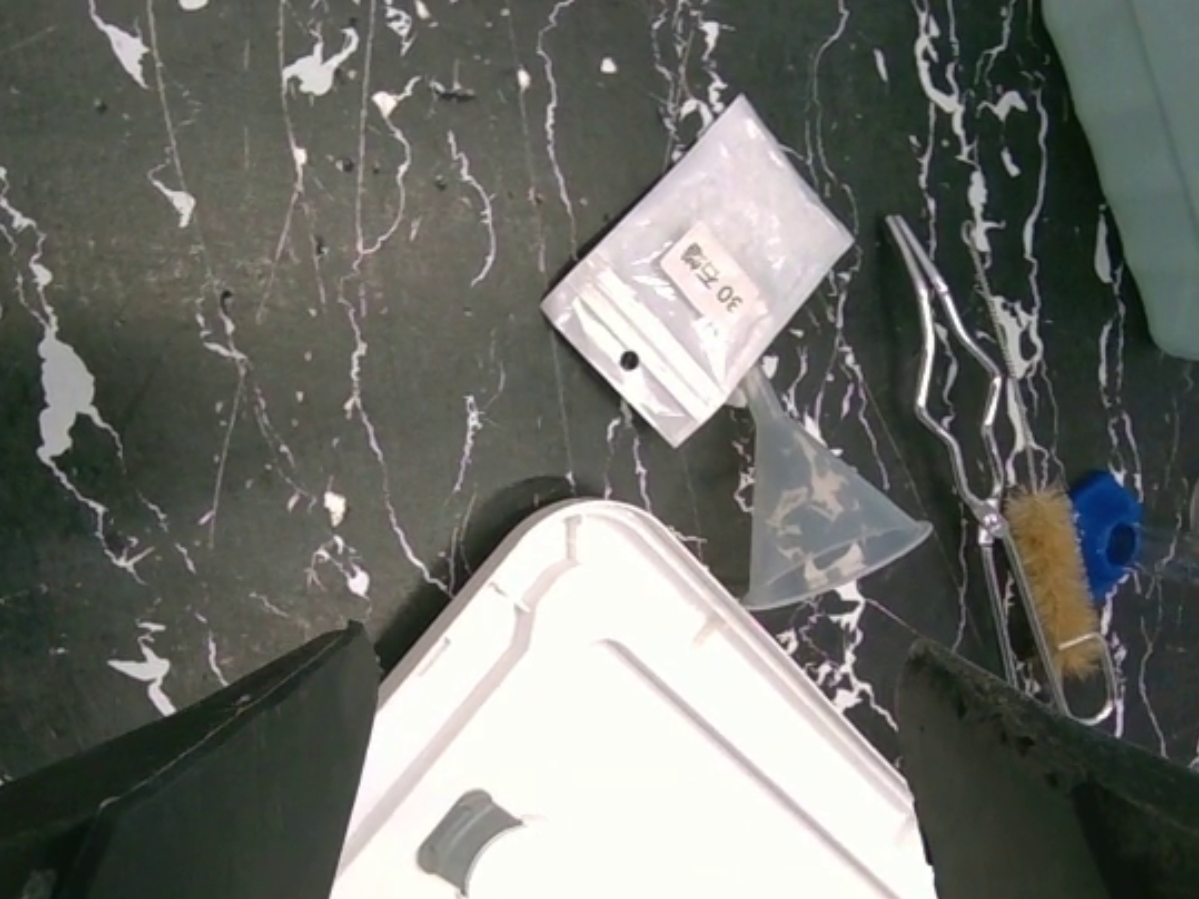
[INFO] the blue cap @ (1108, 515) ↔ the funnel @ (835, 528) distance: 142mm
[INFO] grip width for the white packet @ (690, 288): 59mm
